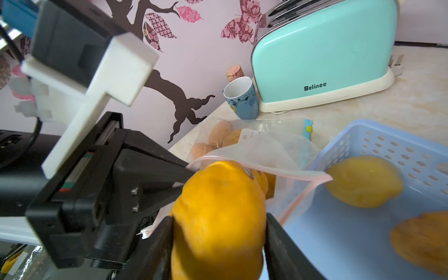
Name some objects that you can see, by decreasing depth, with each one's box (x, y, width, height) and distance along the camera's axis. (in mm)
pink cork stopper: [226, 65, 18, 17], 444 mm
blue floral cup: [223, 77, 36, 42], 437 mm
brown egg: [208, 120, 24, 28], 413 mm
brown egg: [191, 142, 26, 17], 385 mm
brown egg: [222, 129, 20, 18], 375 mm
turquoise toaster: [251, 0, 148, 112], 308 mm
yellow potato: [326, 156, 77, 52], 217 mm
yellow potato: [171, 161, 96, 119], 73 mm

